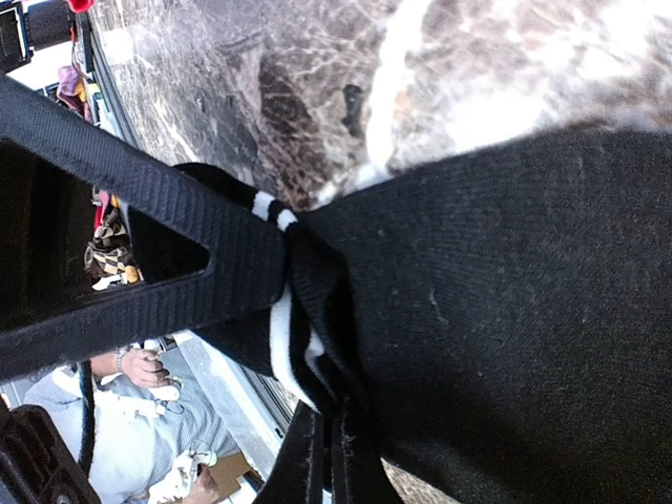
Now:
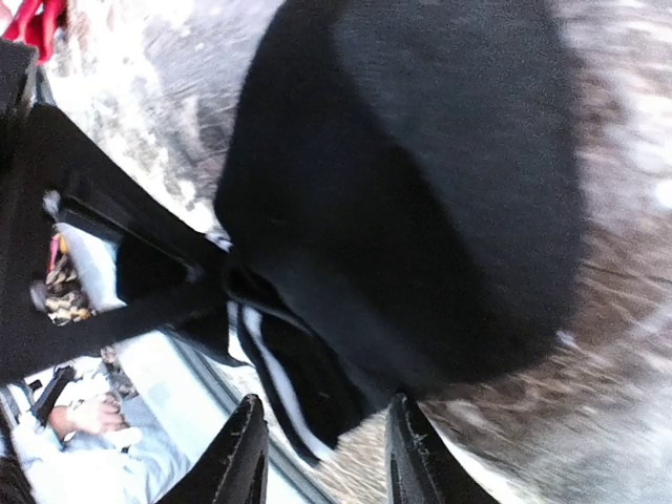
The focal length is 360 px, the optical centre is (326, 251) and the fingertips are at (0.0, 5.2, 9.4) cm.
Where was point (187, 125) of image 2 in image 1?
[244, 92]
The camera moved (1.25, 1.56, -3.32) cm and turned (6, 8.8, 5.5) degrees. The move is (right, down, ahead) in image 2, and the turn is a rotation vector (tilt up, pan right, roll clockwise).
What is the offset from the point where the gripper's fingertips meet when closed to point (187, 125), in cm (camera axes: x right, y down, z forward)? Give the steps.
Match in image 1: (244, 92)
Lens distortion: too large to triangulate
Depth by eye ≈ 10.9 cm
Right of the camera ≈ -4.6 cm
Down from the camera ≈ -4.2 cm
Offset = (right, down, depth) - fingertips = (-4.6, -4.2, 10.9) - (0.0, 5.2, 9.4) = (-4.6, -9.4, 1.5) cm
Between the fingers? no
